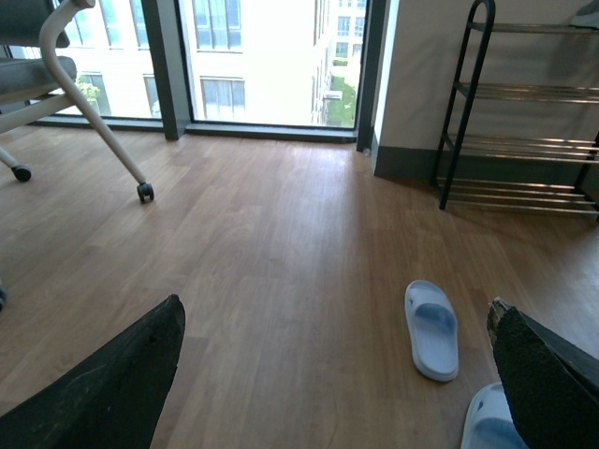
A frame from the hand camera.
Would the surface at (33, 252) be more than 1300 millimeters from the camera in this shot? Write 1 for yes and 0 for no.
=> 0
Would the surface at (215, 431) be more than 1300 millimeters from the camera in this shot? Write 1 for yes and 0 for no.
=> 0
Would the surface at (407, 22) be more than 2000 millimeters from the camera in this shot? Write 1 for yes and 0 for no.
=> 0
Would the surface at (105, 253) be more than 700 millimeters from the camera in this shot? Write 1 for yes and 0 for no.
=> 1
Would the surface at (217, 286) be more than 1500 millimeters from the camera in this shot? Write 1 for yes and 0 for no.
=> 0
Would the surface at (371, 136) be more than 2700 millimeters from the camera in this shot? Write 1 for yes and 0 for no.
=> 0
